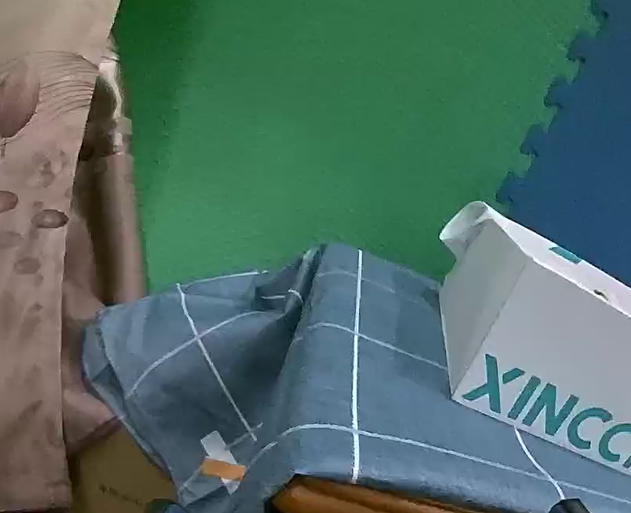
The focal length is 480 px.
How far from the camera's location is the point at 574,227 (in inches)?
22.87

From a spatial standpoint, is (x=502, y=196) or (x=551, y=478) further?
(x=502, y=196)

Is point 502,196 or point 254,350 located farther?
point 502,196

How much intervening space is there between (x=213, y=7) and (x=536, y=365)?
0.599 meters

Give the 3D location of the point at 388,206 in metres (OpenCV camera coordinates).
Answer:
(0.093, -0.067, 0.629)

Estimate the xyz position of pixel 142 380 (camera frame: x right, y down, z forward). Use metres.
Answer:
(-0.196, 0.129, 0.504)

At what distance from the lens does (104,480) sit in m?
0.539

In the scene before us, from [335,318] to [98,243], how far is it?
16.54 inches

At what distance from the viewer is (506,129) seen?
0.579 metres

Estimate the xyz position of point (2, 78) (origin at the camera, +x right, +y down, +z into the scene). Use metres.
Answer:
(-0.345, -0.218, 0.431)

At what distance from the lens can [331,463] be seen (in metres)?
0.209

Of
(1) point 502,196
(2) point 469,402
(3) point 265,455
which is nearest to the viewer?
(3) point 265,455

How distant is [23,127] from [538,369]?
1.831ft

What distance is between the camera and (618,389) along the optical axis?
0.282 metres

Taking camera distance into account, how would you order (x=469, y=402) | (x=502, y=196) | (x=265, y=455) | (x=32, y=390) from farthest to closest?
(x=502, y=196), (x=32, y=390), (x=469, y=402), (x=265, y=455)

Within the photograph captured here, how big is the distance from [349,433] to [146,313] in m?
0.378

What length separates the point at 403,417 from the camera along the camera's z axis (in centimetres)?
26.6

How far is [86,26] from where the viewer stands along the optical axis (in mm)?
470

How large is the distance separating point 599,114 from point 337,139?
34.2 centimetres

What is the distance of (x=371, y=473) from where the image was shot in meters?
0.207

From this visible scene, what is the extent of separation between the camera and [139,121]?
25.69 inches

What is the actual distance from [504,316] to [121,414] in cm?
43.3
